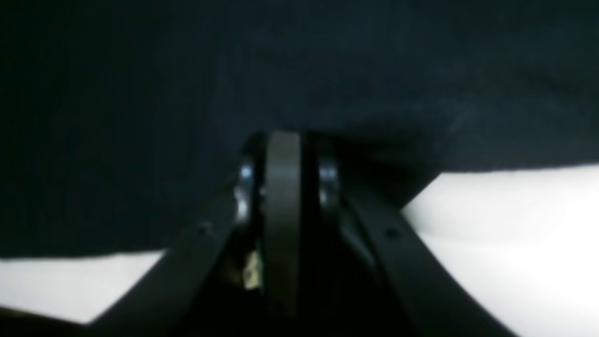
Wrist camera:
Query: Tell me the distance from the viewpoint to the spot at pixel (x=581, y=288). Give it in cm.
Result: About 13.1 cm.
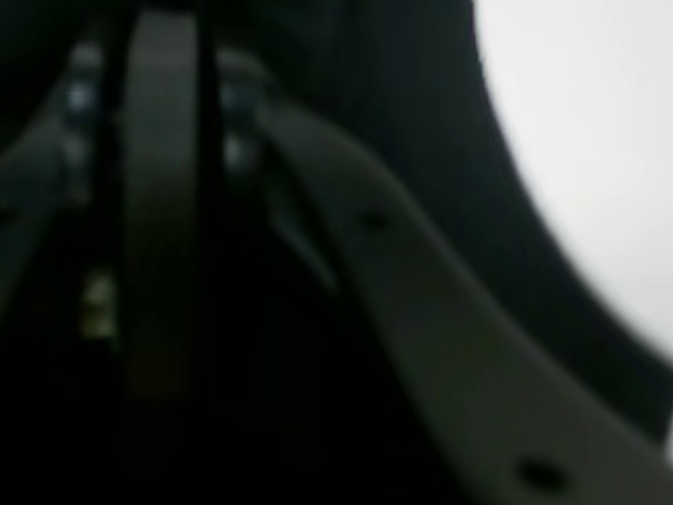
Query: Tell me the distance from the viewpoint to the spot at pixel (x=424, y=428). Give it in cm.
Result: About 6.7 cm.
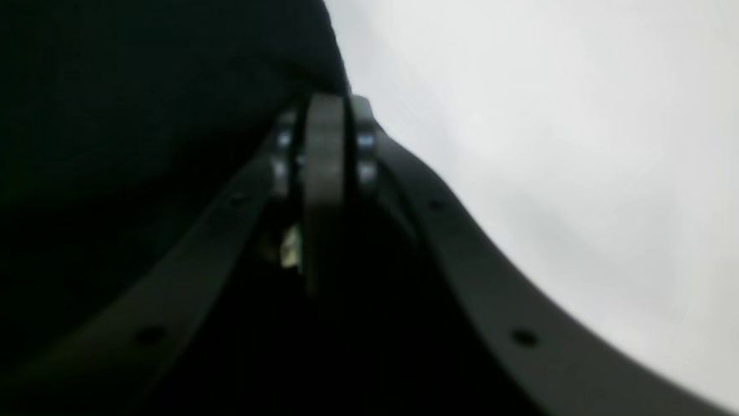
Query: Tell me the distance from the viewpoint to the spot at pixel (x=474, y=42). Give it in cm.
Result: About 13.4 cm.
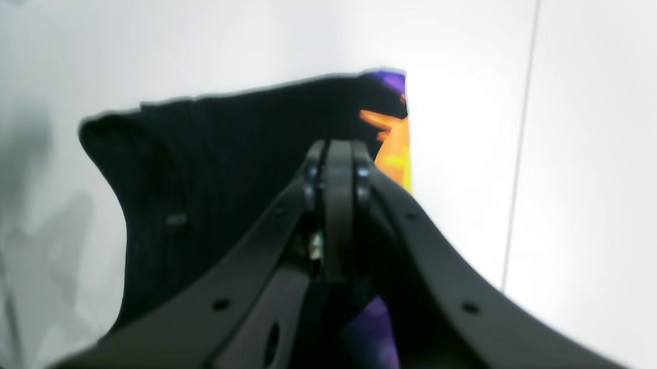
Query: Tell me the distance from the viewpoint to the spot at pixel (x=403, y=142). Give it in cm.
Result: About 21.0 cm.
